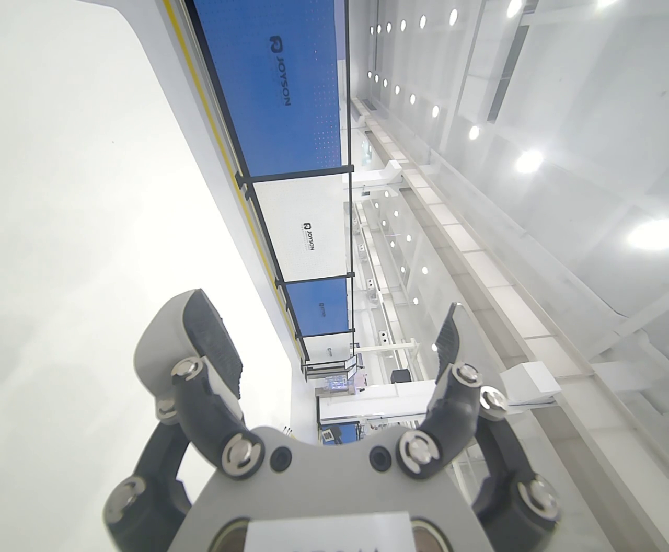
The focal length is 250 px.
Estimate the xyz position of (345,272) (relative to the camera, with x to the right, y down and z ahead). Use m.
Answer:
(0.185, -0.256, 2.961)

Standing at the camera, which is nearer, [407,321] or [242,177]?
[242,177]

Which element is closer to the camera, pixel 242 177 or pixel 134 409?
pixel 134 409

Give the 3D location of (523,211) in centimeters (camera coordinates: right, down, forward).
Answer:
(318.6, -133.8, 385.1)

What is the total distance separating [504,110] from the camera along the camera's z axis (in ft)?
12.977

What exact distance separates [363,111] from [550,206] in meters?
8.386

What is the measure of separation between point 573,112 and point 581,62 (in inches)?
22.11

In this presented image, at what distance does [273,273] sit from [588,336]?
4.436m

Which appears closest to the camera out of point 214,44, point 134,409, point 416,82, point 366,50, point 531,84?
point 134,409

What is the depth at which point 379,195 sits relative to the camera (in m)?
7.927

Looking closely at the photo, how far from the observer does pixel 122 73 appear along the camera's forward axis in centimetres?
26.0

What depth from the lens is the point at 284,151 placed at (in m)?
2.075

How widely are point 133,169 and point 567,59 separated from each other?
5192mm

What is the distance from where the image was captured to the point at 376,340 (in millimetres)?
6088

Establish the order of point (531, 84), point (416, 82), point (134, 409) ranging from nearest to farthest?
point (134, 409) → point (531, 84) → point (416, 82)

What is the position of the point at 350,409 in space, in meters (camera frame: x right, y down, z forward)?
(0.364, 2.176, 4.363)

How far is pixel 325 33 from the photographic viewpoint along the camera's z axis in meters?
1.562

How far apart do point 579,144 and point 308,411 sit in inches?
217.15

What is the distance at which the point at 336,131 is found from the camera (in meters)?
1.971

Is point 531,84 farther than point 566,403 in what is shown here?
Yes

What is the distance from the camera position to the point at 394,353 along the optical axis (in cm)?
580.2

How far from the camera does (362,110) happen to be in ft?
30.048

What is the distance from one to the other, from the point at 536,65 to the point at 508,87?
1.788 feet
